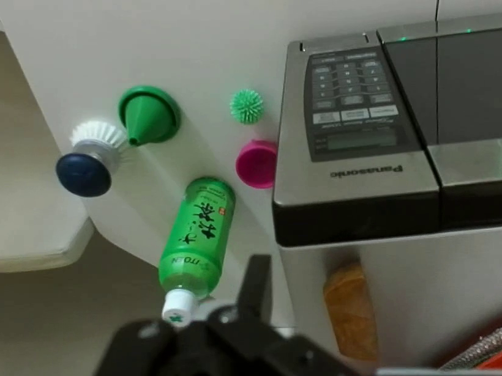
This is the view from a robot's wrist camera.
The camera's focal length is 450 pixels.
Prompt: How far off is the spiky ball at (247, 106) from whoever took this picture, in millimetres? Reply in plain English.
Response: Measured from the camera, the spiky ball at (247, 106) is 500mm away.

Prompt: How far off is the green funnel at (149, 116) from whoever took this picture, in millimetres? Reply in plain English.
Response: Measured from the camera, the green funnel at (149, 116) is 497mm away.

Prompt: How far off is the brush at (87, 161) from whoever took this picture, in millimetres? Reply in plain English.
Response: Measured from the camera, the brush at (87, 161) is 495mm away.

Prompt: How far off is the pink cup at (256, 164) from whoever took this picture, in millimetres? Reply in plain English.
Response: Measured from the camera, the pink cup at (256, 164) is 541mm away.

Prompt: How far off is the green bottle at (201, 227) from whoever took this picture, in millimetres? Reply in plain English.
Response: Measured from the camera, the green bottle at (201, 227) is 510mm away.

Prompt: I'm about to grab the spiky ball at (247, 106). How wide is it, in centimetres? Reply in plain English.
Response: From the image, the width of the spiky ball at (247, 106) is estimated at 3.7cm.

